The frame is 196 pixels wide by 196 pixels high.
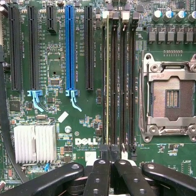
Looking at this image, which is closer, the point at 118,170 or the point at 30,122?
the point at 118,170

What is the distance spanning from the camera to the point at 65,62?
7.38 inches

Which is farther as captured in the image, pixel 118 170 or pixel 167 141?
pixel 167 141

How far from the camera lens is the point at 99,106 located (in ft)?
0.624

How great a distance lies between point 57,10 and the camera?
0.604 ft

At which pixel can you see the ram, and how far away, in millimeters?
(107,80), 178 millimeters

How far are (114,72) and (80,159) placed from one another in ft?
0.361

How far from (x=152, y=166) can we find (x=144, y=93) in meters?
0.100

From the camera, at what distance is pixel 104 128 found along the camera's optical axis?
188 mm

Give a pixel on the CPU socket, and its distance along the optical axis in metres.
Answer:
(172, 98), 0.187 metres

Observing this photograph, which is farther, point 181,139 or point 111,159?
point 181,139

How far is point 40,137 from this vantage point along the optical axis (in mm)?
183

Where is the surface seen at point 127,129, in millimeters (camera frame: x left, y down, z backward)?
(-34, 37, -188)

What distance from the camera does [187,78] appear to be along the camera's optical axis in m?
0.182

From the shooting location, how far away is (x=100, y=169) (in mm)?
98

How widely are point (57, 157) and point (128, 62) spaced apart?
0.140 metres

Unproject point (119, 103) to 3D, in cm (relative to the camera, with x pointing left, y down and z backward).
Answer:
(-2.5, 0.7, -18.8)

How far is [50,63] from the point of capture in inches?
7.38

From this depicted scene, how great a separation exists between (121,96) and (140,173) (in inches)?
4.06
